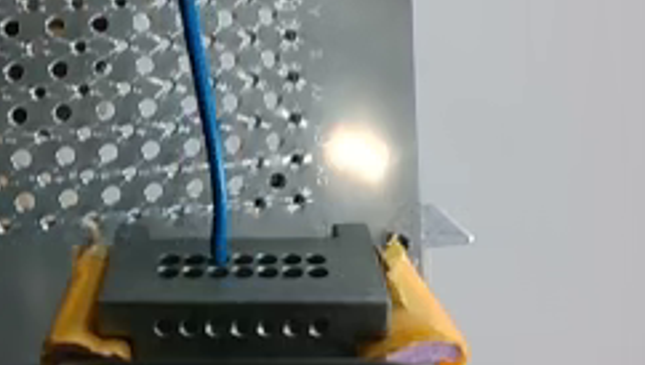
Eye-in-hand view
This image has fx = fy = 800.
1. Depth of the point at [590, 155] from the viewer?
45.5 cm
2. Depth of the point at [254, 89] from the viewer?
38.2 cm
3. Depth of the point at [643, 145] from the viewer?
46.3 cm
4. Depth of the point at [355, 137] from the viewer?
39.7 cm
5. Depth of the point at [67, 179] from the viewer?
36.3 cm
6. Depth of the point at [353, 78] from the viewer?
39.4 cm
